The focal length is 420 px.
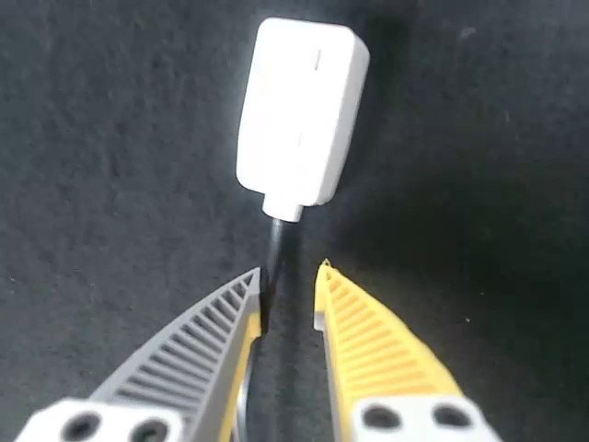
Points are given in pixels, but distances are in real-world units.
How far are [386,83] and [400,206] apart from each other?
0.133 feet

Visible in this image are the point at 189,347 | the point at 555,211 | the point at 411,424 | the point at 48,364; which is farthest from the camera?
the point at 48,364

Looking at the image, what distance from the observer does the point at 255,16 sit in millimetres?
155

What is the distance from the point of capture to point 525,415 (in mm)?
125

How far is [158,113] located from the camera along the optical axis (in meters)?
0.17

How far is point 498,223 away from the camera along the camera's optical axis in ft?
0.41

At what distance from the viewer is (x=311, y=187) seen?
12.4 centimetres

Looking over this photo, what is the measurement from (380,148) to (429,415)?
0.284 ft

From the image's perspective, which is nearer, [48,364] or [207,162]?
[207,162]

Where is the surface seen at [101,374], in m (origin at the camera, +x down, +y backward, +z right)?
(0.072, -0.193, -0.084)

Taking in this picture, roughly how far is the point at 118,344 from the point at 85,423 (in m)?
0.12

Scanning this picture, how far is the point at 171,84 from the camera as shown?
17.0cm

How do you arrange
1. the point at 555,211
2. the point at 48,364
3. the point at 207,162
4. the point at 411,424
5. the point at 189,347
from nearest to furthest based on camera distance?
the point at 411,424, the point at 189,347, the point at 555,211, the point at 207,162, the point at 48,364

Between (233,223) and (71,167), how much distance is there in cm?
8.9

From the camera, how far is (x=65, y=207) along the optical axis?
19.7 centimetres

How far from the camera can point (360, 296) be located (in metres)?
0.11

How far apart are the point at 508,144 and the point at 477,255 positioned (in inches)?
1.35

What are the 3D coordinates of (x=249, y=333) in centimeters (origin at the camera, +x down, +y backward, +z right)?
(3.2, -11.4, -0.9)

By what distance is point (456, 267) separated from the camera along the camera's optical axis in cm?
13.1

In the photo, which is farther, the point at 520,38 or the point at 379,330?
the point at 520,38

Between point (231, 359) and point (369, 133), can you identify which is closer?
point (231, 359)

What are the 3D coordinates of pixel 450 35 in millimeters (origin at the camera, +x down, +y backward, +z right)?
(-55, -129, 51)

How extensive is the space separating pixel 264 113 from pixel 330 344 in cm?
6.8
